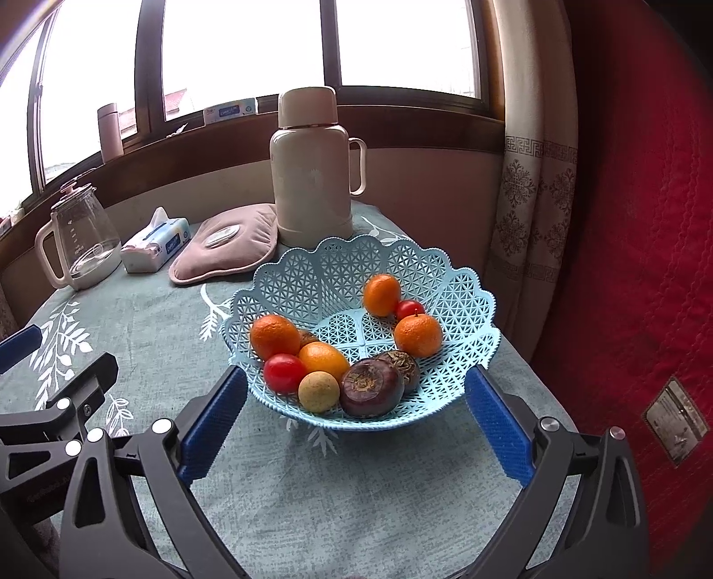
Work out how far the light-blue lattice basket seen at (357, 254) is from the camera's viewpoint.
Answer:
It's about 29 cm away.
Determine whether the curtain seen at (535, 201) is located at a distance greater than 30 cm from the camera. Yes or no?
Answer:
Yes
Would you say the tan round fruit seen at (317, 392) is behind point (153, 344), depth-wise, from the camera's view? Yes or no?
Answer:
No
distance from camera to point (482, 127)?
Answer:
Around 64 cm.
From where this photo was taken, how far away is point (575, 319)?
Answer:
It's about 70 cm away.
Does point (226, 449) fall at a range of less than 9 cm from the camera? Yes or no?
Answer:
No
